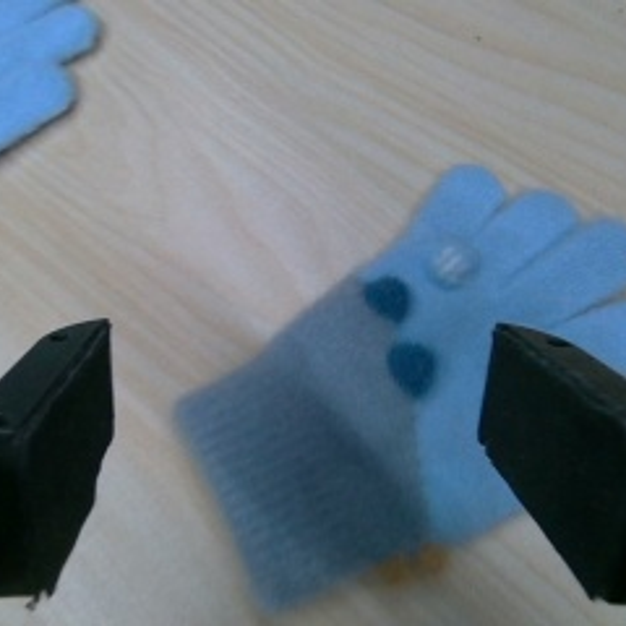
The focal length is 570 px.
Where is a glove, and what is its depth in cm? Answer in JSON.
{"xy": [332, 431], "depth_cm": 13.8}
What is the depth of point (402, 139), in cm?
17.7
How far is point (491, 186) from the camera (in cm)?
16.4
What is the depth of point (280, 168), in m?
0.18
